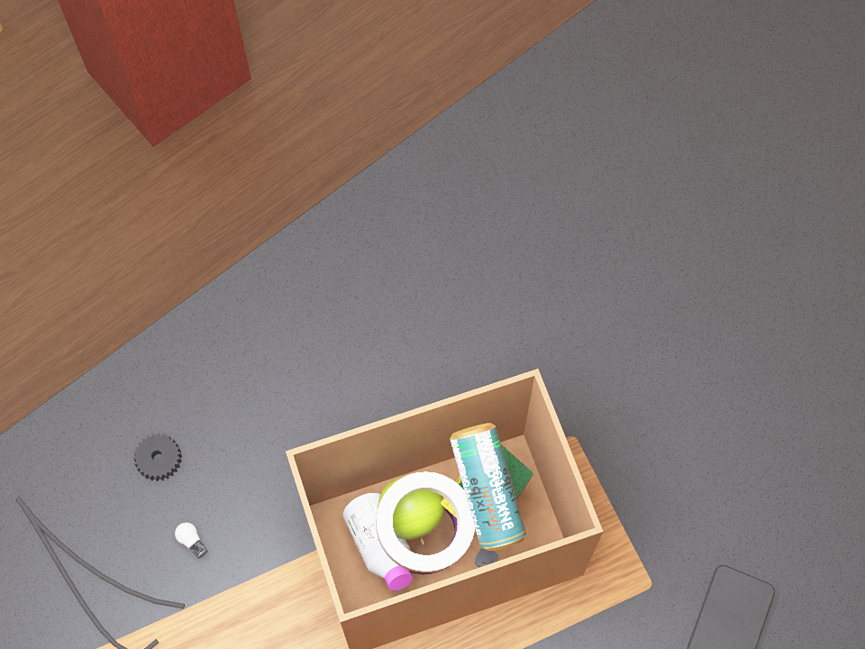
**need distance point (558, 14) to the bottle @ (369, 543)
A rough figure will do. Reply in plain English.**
roughly 1.6 m

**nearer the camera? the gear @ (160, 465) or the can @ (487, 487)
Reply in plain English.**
Should be the can.

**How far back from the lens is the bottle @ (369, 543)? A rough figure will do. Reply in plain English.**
Its depth is about 1.7 m.

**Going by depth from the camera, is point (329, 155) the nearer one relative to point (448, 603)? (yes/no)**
No

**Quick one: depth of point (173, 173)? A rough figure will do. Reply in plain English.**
It's 2.8 m away.

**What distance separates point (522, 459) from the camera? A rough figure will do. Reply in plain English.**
Roughly 1.8 m.

